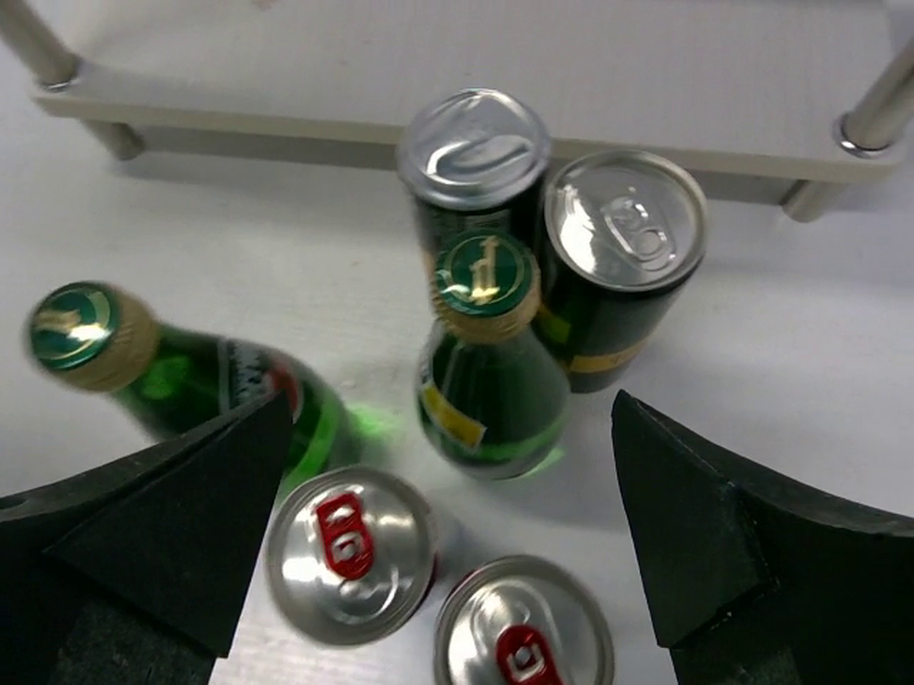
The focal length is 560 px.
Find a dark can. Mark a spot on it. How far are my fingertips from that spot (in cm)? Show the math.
Where the fingertips would meet: at (448, 409), depth ≈ 14.9 cm
Dark can: at (474, 150), depth ≈ 19.8 cm
Ahead = object depth - fingertip depth = 19.8 - 14.9 = 4.9 cm
Right of the fingertips ≈ 0.7 cm
Down from the fingertips ≈ -8.5 cm
Straight-line distance = sqrt(ahead^2 + right^2 + down^2) = sqrt(4.9^2 + 0.7^2 + (-8.5)^2) = 9.8 cm
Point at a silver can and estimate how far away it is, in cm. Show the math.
Location: (519, 624)
Opposite edges: (439, 620), (604, 620)
Span in the image = 604 - 439 = 165 px
Real span ≈ 4.7 cm
Depth = focal length * real span / span in the image = 560 * 4.7 / 165 = 16.0 cm
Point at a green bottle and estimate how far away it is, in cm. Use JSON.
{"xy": [493, 391], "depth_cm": 18.4}
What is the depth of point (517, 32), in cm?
32.7
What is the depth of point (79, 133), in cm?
40.4
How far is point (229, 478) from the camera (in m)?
0.114
